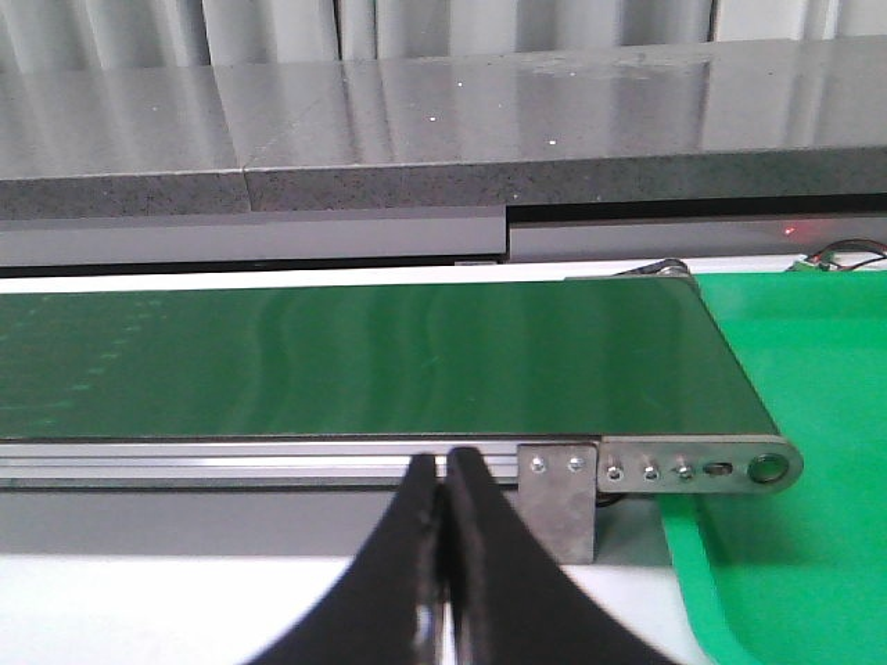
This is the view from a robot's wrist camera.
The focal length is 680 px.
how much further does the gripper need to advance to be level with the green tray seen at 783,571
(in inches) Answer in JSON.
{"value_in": 5.8}
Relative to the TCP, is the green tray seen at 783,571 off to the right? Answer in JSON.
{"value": true}
